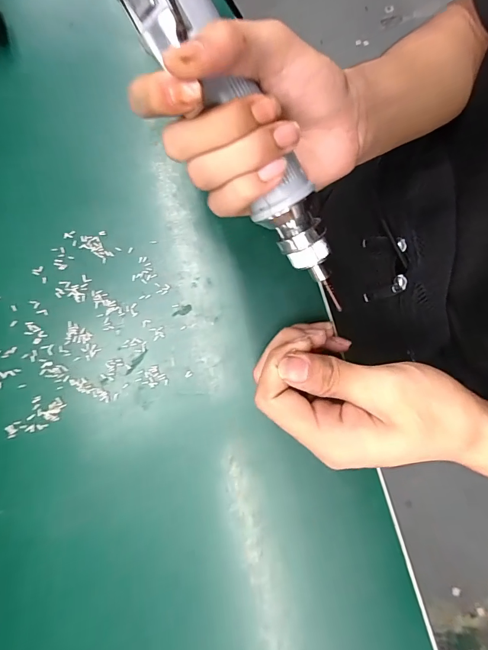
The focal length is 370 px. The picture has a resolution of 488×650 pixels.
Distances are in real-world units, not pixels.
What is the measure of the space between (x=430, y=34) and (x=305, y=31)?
1.64 m

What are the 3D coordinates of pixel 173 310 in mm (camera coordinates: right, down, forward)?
(-52, -14, 267)

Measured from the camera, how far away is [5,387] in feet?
0.86

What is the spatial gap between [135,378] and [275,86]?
0.20 metres

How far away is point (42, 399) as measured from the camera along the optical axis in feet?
0.87

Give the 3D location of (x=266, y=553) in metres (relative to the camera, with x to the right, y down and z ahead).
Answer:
(0.013, 0.137, 0.271)

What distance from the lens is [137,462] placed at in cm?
27.0

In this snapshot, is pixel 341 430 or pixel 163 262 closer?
pixel 341 430

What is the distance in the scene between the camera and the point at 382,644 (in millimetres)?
275

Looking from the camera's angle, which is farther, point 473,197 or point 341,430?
point 473,197

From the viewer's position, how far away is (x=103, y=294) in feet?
0.87

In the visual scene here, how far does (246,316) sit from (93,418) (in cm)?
12.3

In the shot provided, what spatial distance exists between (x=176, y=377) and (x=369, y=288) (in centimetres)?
19.0

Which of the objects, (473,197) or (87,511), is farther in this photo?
(473,197)

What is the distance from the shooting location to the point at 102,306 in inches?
10.43

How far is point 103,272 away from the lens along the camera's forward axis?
26.4cm

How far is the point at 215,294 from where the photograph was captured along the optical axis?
0.27m

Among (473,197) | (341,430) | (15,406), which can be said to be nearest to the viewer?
(341,430)

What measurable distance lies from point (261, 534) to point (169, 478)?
6.8 centimetres

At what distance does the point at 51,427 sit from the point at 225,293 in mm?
146

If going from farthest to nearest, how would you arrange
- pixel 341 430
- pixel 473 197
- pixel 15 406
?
1. pixel 473 197
2. pixel 15 406
3. pixel 341 430

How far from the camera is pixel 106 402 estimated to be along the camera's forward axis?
26.6cm

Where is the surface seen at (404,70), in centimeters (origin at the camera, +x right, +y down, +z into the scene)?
(11.0, -17.4, 22.2)
